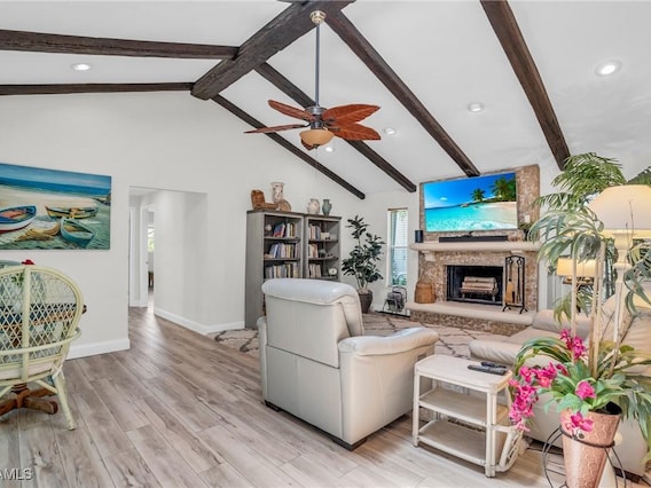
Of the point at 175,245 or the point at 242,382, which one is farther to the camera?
the point at 175,245

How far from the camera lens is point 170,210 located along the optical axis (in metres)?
6.16

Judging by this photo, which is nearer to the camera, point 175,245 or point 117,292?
point 117,292

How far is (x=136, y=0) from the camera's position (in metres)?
2.56

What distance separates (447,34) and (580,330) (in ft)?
9.48

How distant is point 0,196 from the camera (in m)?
3.56

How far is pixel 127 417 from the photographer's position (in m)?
2.68

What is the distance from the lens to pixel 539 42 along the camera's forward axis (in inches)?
134

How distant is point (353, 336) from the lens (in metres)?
2.42

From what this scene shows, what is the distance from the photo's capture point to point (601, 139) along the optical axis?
453cm

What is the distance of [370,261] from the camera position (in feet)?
23.7

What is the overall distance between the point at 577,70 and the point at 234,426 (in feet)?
14.5

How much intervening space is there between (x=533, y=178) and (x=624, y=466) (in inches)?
166

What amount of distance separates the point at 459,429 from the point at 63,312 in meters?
2.78

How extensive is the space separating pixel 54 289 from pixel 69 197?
1.86 metres

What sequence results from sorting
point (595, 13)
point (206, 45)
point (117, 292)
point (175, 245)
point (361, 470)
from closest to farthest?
point (361, 470), point (595, 13), point (206, 45), point (117, 292), point (175, 245)

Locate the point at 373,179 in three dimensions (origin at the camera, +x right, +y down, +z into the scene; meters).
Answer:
(0.88, -1.20, 6.83)

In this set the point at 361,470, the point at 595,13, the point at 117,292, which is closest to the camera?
the point at 361,470

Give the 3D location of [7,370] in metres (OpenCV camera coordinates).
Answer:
(-1.97, 0.78, 2.24)

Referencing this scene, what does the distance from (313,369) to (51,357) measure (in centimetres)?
173

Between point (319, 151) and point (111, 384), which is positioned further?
point (319, 151)

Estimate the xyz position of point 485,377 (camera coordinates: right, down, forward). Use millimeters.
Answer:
(911, 762, 2113)

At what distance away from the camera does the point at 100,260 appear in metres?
4.22
